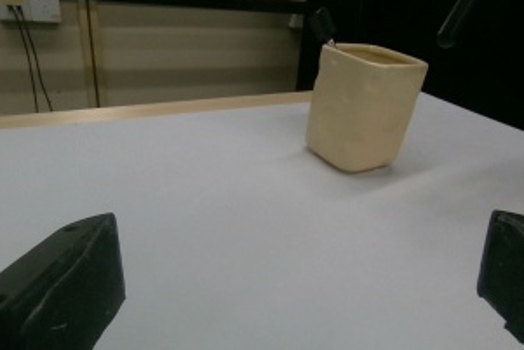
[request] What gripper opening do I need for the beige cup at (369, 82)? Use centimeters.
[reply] The span of the beige cup at (369, 82) from edge to edge is 9.9 cm.
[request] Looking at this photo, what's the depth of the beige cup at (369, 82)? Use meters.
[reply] The distance between the lens and the beige cup at (369, 82) is 0.328 m.
